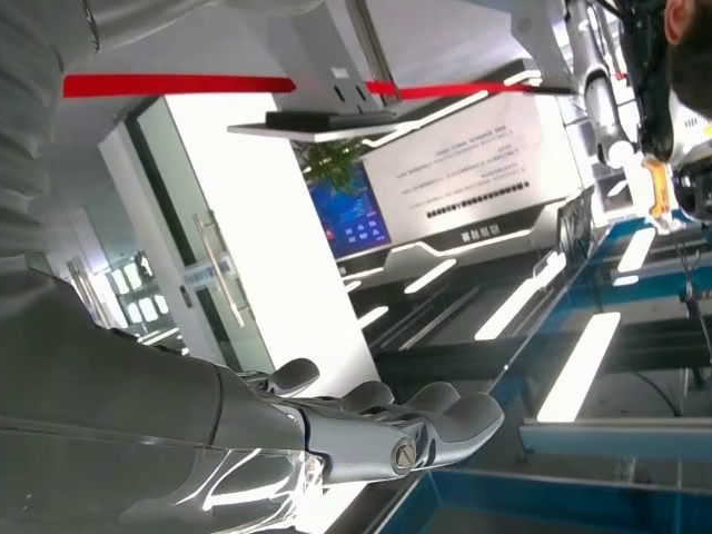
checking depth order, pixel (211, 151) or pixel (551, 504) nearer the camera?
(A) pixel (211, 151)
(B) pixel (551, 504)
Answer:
B
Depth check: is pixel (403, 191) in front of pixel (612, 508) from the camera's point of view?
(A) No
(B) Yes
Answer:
A
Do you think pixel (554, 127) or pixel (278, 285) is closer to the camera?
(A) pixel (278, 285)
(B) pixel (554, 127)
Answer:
A
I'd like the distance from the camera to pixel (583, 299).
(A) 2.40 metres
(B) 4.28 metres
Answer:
B
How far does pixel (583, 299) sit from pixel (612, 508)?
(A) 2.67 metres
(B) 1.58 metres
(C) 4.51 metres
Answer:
A
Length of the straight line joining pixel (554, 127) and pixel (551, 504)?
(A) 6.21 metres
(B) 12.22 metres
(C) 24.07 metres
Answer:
A
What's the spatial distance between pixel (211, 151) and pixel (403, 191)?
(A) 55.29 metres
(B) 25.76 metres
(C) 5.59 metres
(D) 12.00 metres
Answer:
C
